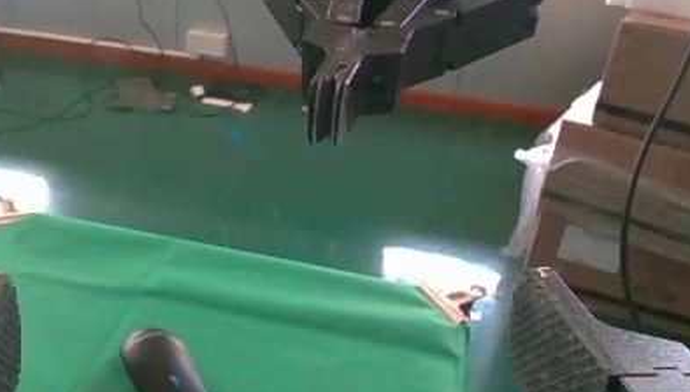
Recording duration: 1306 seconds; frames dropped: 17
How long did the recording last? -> The recording lasted 1306 seconds.
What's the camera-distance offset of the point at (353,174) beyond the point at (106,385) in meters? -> 1.94
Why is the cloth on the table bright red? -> It isn't red; the cloth is green.
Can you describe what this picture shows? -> A gripper is held over a table with a green cloth and a dark rounded object on it, with another black gripper, a green floor and stacked cardboard boxes beyond.
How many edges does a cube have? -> Twelve edges
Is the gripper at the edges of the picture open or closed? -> The gripper is open, with its two fingers far apart.
